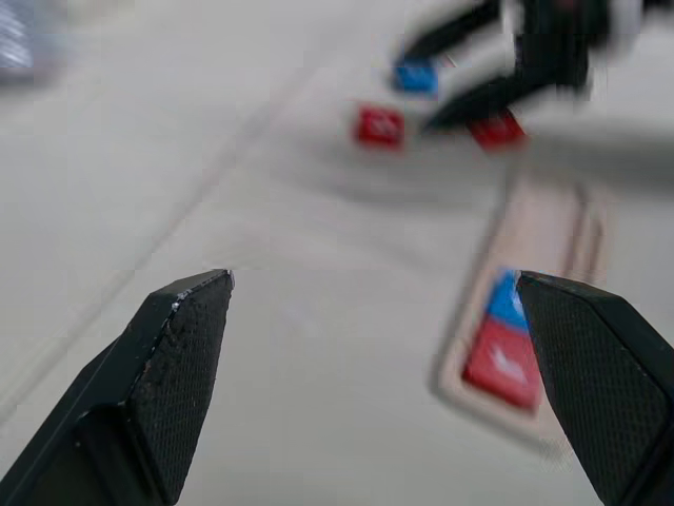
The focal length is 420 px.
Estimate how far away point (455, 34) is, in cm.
25.2
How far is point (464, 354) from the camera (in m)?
0.174
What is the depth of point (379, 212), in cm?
22.6
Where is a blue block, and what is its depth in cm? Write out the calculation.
Pixel: (415, 78)
Endpoints: (394, 79), (437, 79)
Size in pixels = 437 - 394 = 43 px
True size ≈ 3.0 cm
Depth = focal length × true size / size in pixels = 420 × 3.0 / 43 = 29.3 cm
